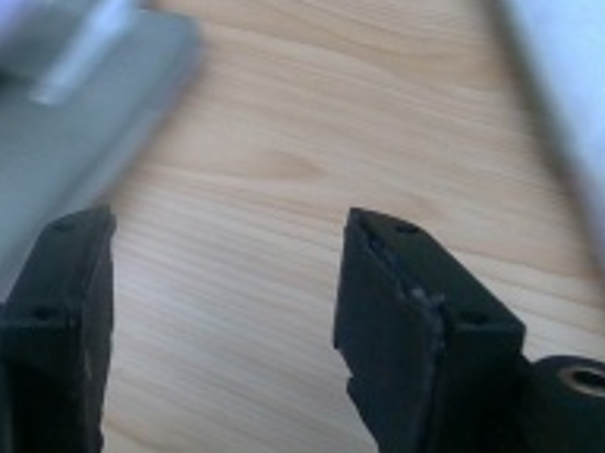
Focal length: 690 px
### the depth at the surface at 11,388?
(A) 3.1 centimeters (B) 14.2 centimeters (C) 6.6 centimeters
C

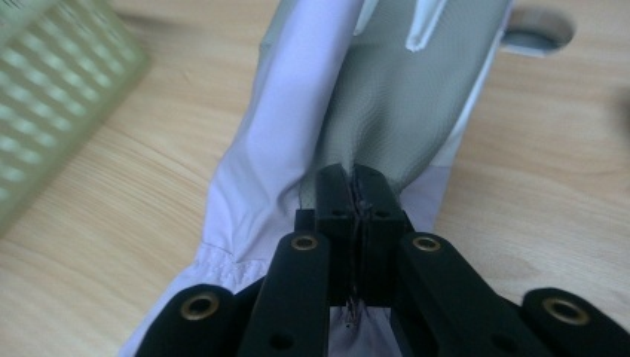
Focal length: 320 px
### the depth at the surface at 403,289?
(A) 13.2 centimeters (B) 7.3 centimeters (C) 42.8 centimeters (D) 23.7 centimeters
B

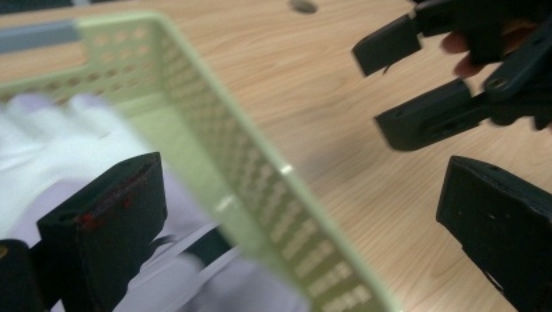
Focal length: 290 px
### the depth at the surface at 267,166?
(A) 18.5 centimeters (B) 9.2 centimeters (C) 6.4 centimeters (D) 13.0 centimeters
A

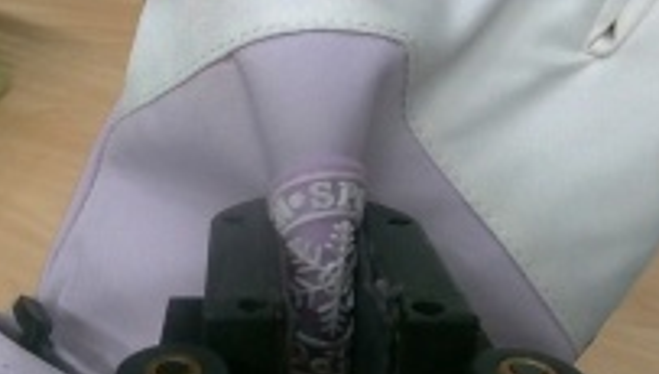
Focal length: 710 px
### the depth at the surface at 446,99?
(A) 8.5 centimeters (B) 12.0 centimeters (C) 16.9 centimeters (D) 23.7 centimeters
B

